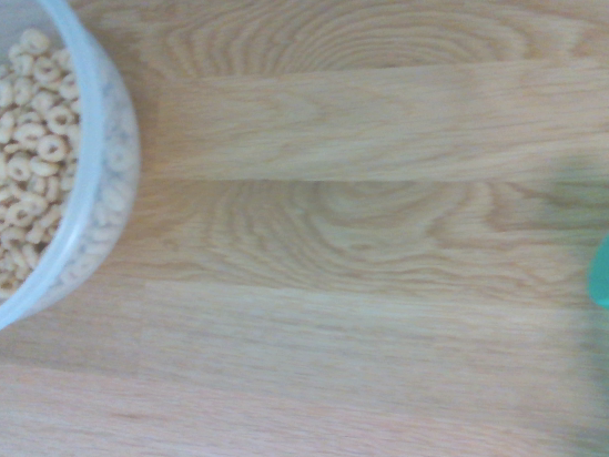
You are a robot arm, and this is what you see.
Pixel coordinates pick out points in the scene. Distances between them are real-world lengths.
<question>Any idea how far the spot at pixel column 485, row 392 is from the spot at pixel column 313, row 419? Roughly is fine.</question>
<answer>Roughly 8cm.</answer>
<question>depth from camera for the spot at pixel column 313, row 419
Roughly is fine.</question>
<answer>Looks like 30cm.</answer>
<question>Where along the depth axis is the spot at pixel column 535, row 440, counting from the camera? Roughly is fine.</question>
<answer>About 27cm from the camera.</answer>
